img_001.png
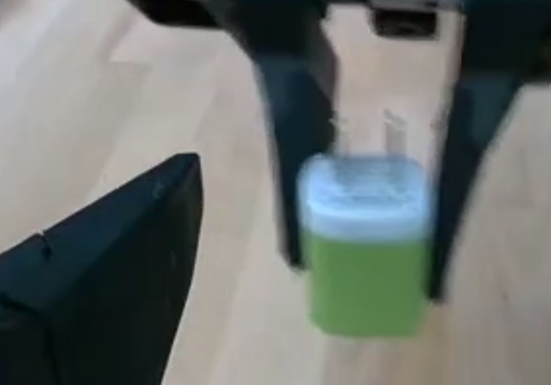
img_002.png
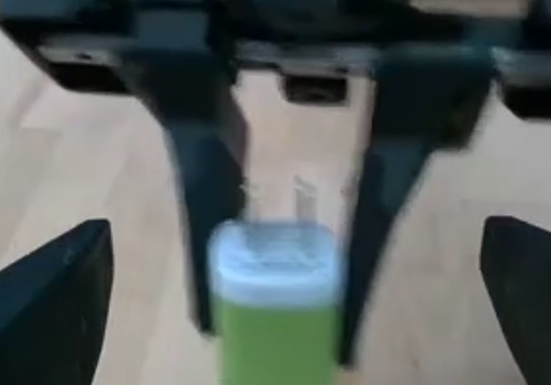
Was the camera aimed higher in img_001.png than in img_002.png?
no
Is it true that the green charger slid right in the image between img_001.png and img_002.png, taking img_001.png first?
no
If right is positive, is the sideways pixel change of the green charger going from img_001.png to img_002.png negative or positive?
negative
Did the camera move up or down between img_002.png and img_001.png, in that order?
down
